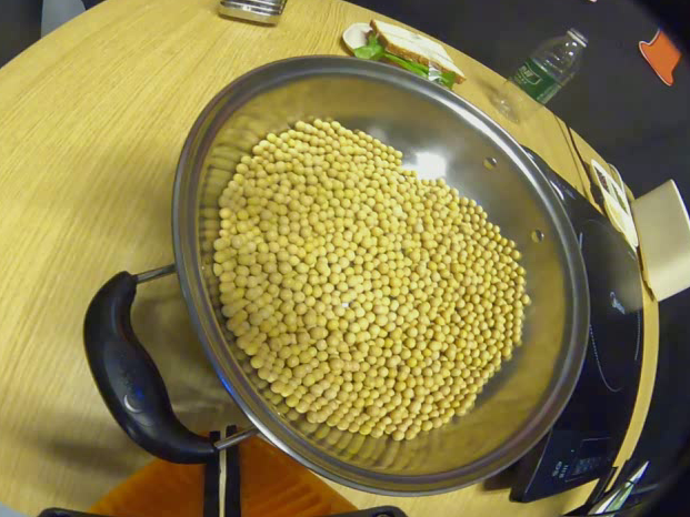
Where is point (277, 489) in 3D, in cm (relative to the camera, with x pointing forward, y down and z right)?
(8.2, 7.7, -1.3)

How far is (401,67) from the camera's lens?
0.315 meters

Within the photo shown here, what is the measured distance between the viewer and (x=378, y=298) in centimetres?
18.4

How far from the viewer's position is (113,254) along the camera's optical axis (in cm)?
13.7

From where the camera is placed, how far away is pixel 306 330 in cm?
15.6

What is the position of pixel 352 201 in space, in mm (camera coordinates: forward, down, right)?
(201, -37, 6)

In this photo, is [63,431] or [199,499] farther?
[63,431]

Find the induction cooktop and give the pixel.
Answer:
(610, 328)

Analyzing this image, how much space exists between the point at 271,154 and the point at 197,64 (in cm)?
13.5

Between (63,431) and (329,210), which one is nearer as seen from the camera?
(63,431)

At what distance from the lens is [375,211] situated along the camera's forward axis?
207mm

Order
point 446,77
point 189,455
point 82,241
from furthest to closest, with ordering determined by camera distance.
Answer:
point 446,77, point 82,241, point 189,455

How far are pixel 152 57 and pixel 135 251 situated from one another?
19.8 centimetres

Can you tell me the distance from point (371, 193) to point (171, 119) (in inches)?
5.32

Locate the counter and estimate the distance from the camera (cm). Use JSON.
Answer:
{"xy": [5, 229], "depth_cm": 11.1}

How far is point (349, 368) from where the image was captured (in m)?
0.158

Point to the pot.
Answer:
[216,140]

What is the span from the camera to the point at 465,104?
21.7cm

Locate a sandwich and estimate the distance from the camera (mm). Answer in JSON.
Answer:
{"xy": [410, 49], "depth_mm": 320}

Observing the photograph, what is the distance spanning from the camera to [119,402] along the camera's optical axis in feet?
0.258
